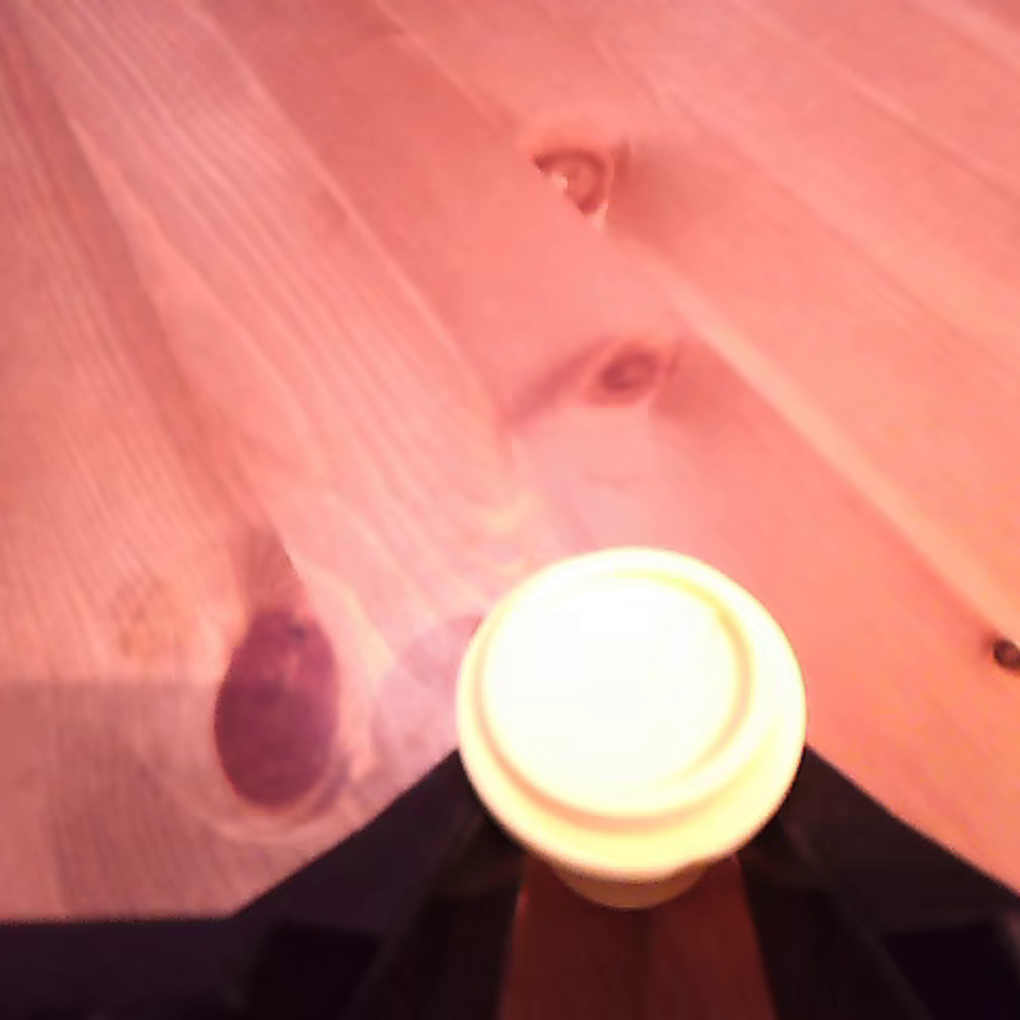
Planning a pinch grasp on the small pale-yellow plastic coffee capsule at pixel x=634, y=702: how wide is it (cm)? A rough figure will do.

About 3 cm.

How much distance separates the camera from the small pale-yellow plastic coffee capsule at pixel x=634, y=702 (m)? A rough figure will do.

About 0.09 m.

